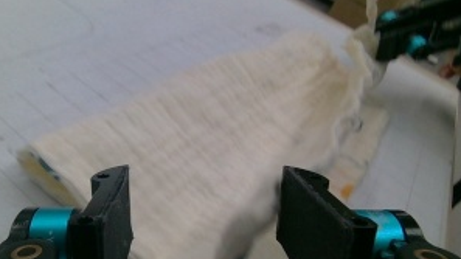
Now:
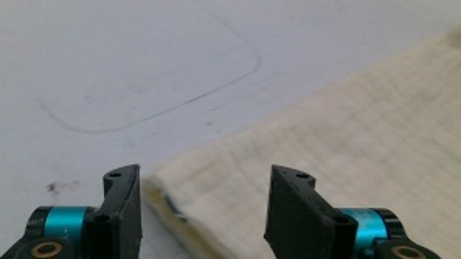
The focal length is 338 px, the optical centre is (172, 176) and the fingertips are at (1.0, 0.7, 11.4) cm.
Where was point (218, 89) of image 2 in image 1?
[53, 47]
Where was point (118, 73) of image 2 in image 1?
out of view
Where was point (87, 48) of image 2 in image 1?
out of view
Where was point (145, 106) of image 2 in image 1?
out of view
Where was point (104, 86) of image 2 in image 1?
out of view
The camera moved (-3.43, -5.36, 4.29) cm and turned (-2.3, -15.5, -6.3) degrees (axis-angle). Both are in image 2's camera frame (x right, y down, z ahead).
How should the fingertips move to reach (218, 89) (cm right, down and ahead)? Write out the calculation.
In image 1: (53, 47)
Lens distortion: small
Without the rotation = (53, 47) rotated by (2.3, 15.5, 6.3) degrees = (163, 31)
Shift in y = 31 − 89 = -58 px
Pixels from centre = 31 − 176 = -145 px
Depth = (focal length × move down − pixels from centre × move ahead) / shift = (338 × (-5.36) − (-145) × 4.29) / (-58) = (-1811.68 − (-622.05)) / (-58) = -1189.63 / (-58) = 20.5 cm
Right of the camera = (x − centre x) × depth / focal length = (218 − 172) × 20.5 / 338 = 2.8 cm
Down from the camera = (y − centre y) × depth / focal length = (89 − 176) × 20.5 / 338 = -5.3 cm
Offset = (right, down, depth) − fingertips = (2.8, -5.3, 20.5) − (1.0, 0.7, 11.4) = (1.8, -6.0, 9.1) cm
Between the fingers? no
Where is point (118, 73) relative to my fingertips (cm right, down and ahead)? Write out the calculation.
In image 1: out of view, so can't triangulate
Depth by eye ≈ 19.4 cm
Right of the camera = (x − centre x) × depth / focal length = (118 − 172) × 19.4 / 338 = -3.1 cm
Down from the camera = (y − centre y) × depth / focal length = (73 − 176) × 19.4 / 338 = -5.9 cm
Offset = (right, down, depth) − fingertips = (-3.1, -5.9, 19.4) − (1.0, 0.7, 11.4) = (-4.1, -6.6, 8.0) cm
Between the fingers? no
